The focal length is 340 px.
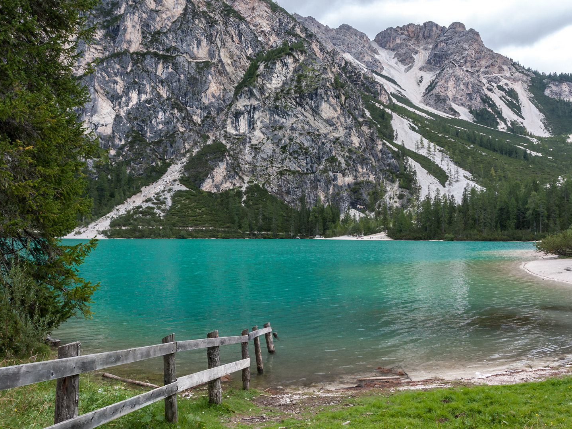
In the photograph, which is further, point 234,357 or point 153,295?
point 153,295

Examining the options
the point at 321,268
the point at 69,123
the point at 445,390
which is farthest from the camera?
the point at 321,268

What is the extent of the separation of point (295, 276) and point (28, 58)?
3766 centimetres

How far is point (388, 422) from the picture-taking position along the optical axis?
841 cm

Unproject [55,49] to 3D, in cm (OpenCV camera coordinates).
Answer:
(-878, -628, 1302)

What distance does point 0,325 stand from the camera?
1016 cm

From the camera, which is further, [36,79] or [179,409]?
[36,79]

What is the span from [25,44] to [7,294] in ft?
28.1

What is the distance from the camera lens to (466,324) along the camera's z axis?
21.9 metres

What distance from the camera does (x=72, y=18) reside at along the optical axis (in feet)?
44.2

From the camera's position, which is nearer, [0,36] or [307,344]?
[0,36]

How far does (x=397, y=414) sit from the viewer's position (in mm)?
9099

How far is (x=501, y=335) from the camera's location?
19314mm

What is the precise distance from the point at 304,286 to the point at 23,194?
1185 inches

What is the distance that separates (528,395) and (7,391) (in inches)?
516

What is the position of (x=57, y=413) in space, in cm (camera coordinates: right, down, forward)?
(-345, 301, 515)

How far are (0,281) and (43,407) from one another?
5.66 meters

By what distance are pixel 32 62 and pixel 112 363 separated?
12.4m

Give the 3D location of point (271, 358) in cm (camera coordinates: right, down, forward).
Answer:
(-71, 711, 1677)

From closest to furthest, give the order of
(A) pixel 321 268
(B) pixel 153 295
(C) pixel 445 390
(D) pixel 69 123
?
(C) pixel 445 390 → (D) pixel 69 123 → (B) pixel 153 295 → (A) pixel 321 268

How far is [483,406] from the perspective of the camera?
28.9 ft

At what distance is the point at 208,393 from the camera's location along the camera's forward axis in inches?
398

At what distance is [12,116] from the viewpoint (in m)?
11.2
